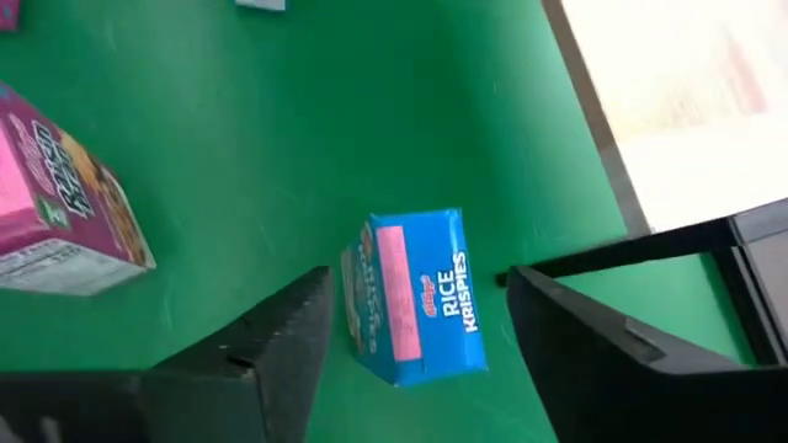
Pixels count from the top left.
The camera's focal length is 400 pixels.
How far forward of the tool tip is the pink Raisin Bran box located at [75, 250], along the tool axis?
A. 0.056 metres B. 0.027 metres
A. 0.056 metres
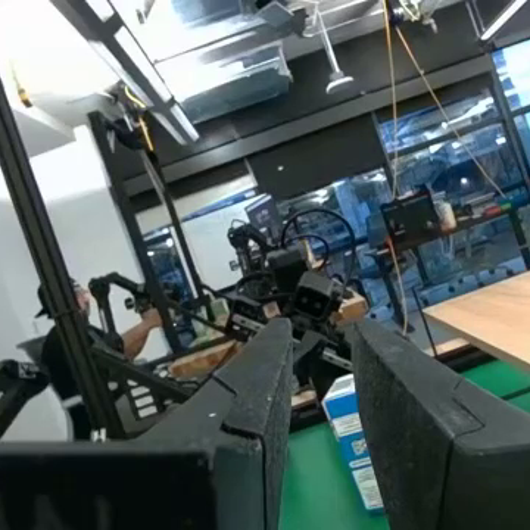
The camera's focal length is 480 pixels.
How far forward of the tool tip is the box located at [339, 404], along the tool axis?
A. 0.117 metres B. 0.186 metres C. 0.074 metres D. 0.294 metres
D. 0.294 metres
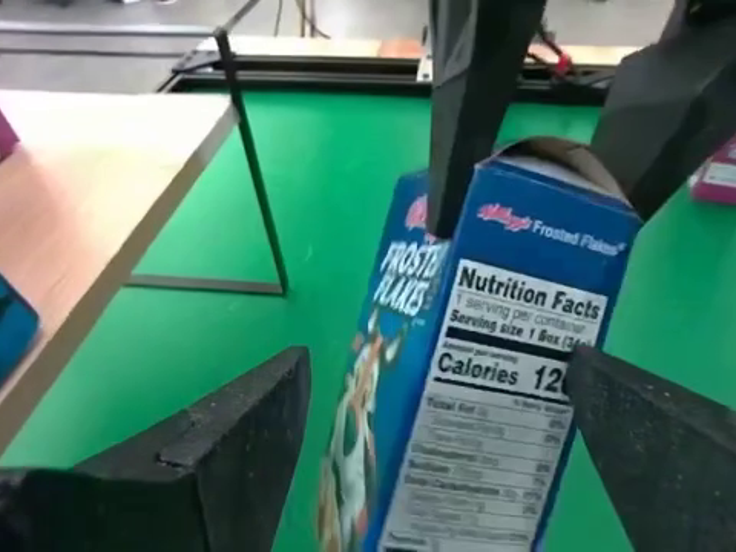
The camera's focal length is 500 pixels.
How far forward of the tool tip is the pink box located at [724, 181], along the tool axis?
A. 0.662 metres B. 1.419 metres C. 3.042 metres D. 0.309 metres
D. 0.309 metres
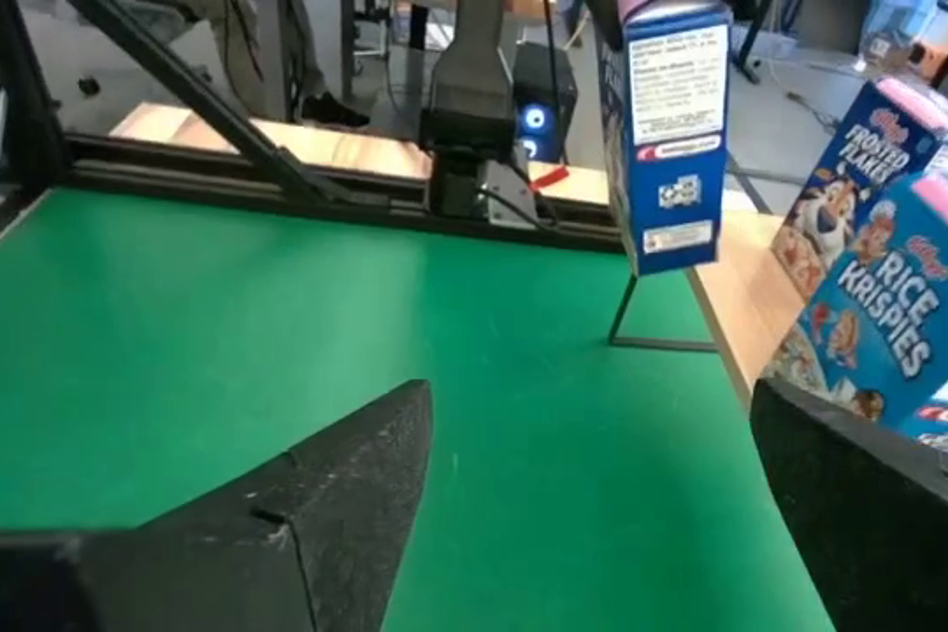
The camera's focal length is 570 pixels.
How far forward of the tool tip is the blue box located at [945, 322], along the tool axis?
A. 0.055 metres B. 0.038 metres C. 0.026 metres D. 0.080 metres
D. 0.080 metres
